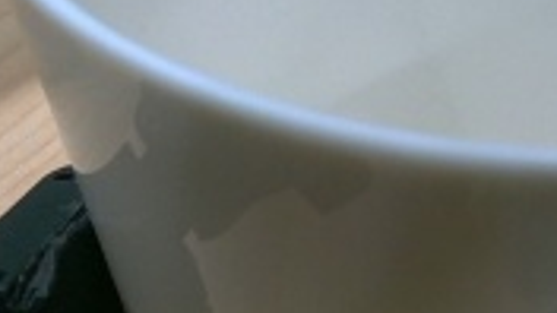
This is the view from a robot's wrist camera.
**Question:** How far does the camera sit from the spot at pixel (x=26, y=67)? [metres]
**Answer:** Roughly 0.207 m from the viewpoint.

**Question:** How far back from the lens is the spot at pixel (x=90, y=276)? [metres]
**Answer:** 0.084 m from the camera.

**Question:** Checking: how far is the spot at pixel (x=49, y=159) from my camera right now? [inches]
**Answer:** Roughly 7.1 in.

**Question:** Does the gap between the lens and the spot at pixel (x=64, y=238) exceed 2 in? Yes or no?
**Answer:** Yes.

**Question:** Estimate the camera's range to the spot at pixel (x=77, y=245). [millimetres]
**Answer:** Maybe 82 mm.

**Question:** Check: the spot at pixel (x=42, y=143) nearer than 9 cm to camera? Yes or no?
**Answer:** No.

